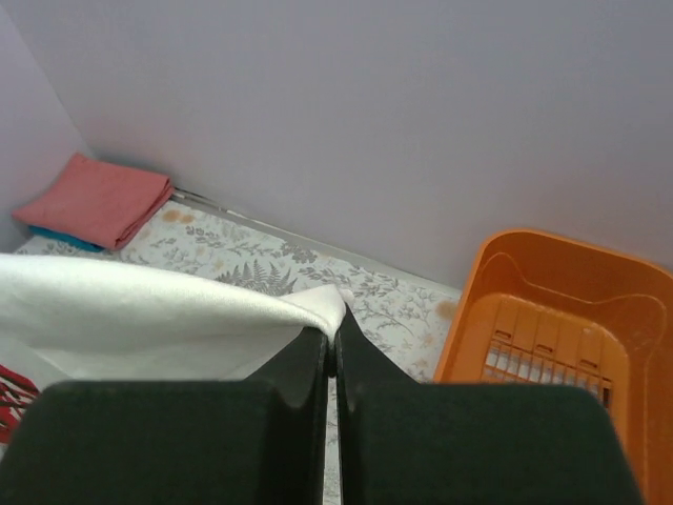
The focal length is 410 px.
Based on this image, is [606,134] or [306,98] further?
[306,98]

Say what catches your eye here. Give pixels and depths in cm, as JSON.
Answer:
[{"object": "folded salmon-red shirt", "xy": [97, 200], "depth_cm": 87.4}, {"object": "white cloth", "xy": [126, 305], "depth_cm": 13.9}]

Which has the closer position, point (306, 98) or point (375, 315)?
point (306, 98)

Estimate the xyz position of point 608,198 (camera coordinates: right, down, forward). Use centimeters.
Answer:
(34.7, -7.5, 52.3)

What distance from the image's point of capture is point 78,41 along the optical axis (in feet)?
2.44

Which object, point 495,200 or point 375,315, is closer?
point 495,200

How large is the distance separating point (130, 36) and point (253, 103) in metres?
0.24

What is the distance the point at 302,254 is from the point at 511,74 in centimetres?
47.9

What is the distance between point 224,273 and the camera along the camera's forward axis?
2.585ft

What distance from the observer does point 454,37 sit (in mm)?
470

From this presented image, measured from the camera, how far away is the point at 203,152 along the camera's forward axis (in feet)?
2.68

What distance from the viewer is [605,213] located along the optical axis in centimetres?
53.8

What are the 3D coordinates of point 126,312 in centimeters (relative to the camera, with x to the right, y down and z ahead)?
(-7.2, 1.9, 14.1)

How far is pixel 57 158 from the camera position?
92.3 centimetres

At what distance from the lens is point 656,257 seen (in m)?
0.55

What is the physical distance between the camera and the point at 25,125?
843 mm

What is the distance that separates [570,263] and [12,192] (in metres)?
1.07

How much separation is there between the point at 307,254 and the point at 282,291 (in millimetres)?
99
